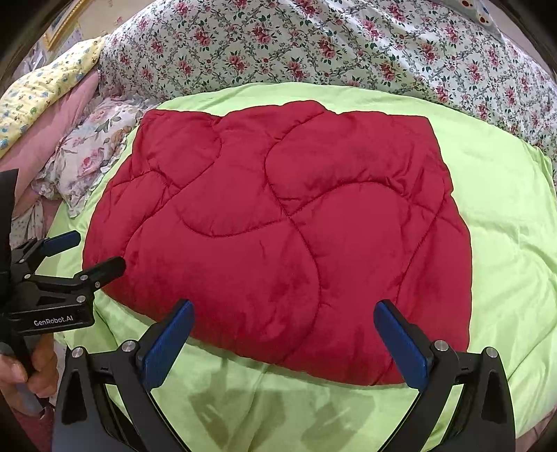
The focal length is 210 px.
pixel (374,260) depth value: 6 in
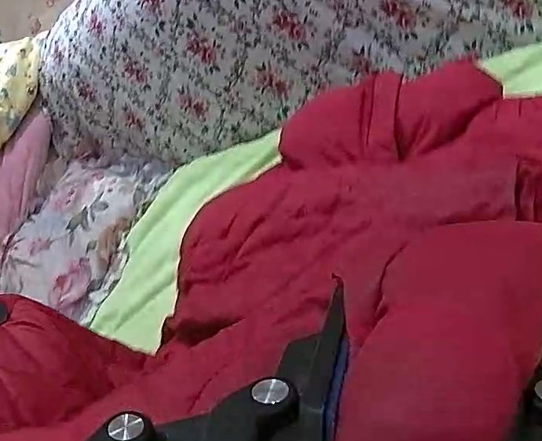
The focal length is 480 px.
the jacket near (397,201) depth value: 15 in
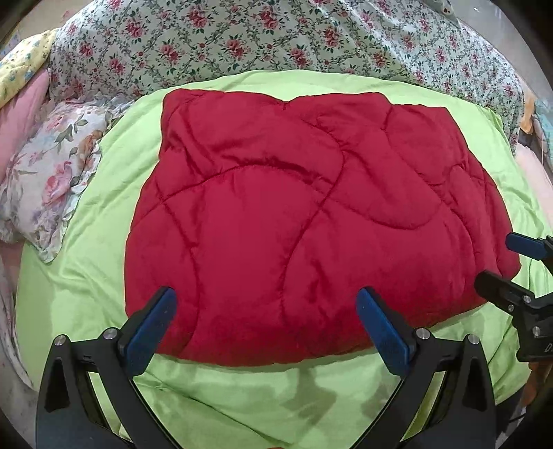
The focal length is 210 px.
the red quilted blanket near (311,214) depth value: 6 in
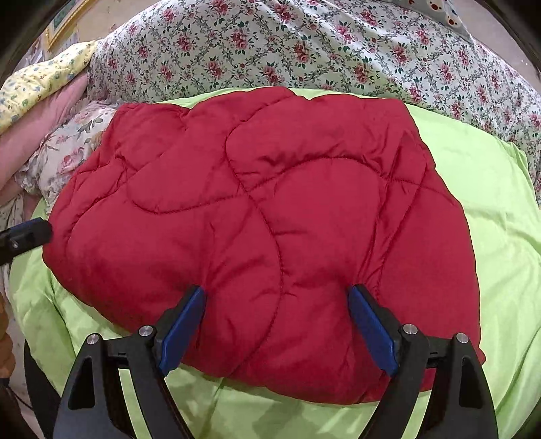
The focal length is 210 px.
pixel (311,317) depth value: 4 in
